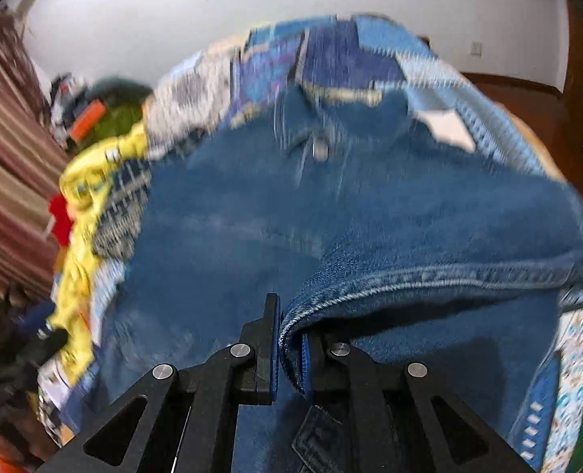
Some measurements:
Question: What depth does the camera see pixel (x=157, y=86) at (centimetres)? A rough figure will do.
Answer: 52 centimetres

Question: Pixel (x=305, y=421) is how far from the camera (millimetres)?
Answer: 118 millimetres

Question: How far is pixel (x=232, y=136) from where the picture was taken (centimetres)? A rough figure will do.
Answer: 29 centimetres

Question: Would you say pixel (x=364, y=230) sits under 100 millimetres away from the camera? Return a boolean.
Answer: false

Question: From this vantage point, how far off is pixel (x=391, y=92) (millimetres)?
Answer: 257 millimetres

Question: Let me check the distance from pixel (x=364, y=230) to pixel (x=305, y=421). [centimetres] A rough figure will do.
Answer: 14 centimetres

